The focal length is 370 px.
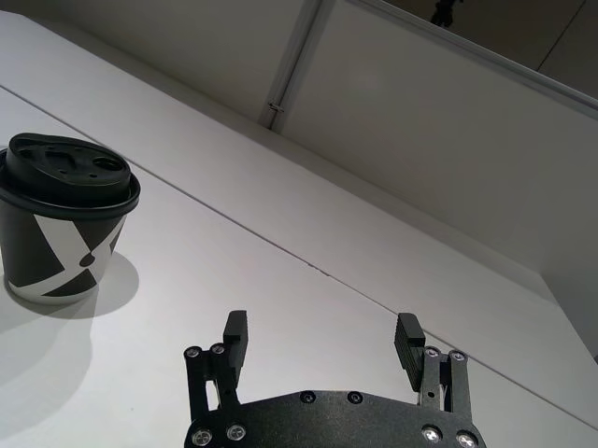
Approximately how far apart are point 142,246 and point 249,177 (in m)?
0.263

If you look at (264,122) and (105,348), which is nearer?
(105,348)

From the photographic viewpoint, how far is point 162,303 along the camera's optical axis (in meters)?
0.317

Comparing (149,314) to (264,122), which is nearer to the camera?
(149,314)

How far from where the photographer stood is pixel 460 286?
1.961ft

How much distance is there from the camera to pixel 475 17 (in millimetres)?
802

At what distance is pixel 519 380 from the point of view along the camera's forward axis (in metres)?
0.462

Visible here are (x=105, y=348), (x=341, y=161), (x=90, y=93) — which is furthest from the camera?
(x=341, y=161)

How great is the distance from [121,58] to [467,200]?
84.8 centimetres

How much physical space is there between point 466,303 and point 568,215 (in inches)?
14.87

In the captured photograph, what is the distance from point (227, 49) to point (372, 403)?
2.814ft

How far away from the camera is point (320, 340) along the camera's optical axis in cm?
36.7

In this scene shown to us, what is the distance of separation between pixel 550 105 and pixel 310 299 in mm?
603

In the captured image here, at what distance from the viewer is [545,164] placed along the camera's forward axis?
2.363 ft

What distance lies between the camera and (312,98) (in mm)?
810

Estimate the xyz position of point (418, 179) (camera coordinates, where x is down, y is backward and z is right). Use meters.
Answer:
(-0.099, -0.812, 0.260)

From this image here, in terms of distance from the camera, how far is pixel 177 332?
30.1cm

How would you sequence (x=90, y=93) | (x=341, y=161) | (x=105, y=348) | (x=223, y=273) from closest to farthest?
(x=105, y=348)
(x=223, y=273)
(x=90, y=93)
(x=341, y=161)

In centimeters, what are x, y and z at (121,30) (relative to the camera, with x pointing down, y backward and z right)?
(-47.1, -88.0, -43.5)

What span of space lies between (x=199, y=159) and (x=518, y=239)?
687 millimetres

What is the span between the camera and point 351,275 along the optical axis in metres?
0.488

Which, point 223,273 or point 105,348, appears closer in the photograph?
point 105,348

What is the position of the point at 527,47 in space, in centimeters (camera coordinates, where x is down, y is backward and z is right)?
(-38.8, -79.4, 49.5)
